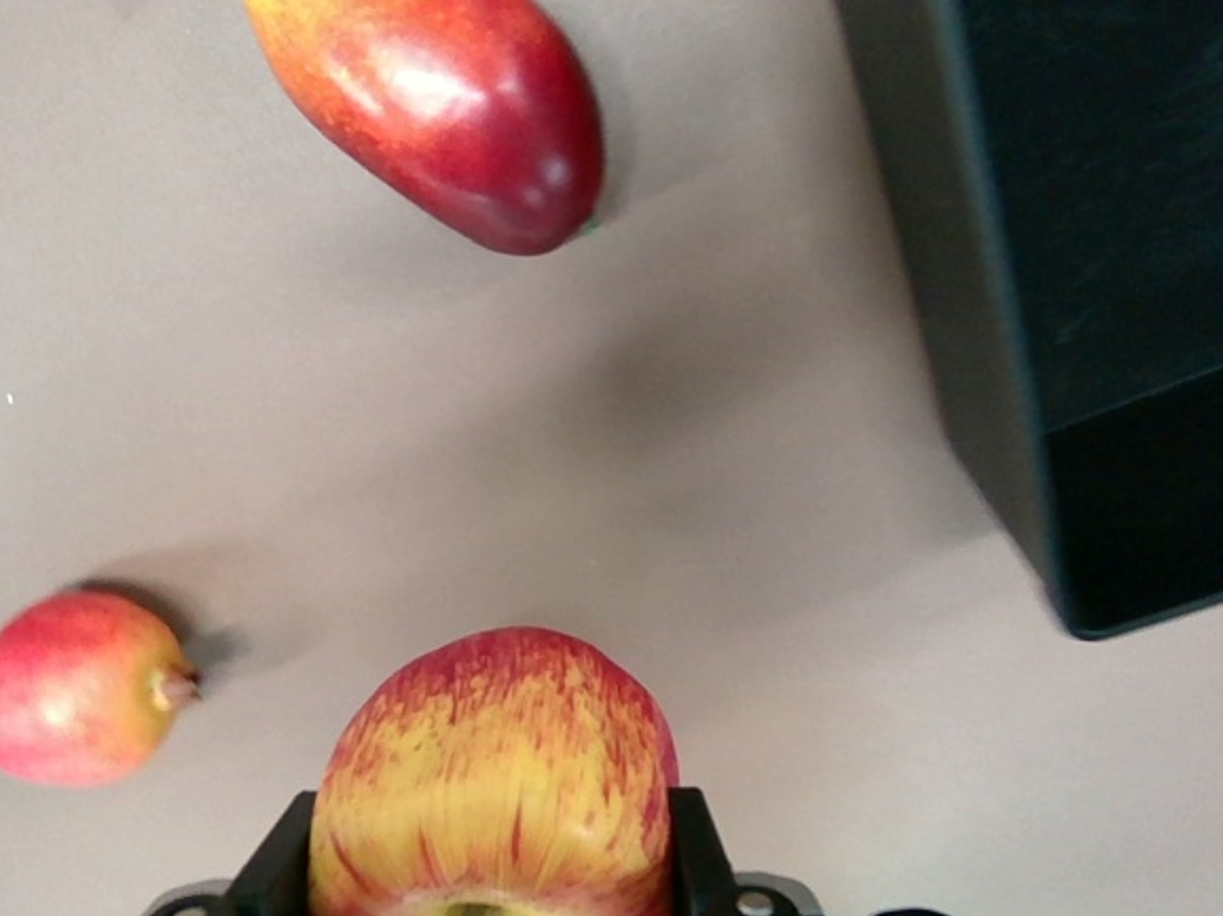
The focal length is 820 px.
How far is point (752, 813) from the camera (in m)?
0.426
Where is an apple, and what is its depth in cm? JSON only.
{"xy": [491, 876], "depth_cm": 12.2}
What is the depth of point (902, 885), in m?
0.457
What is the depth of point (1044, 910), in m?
0.467
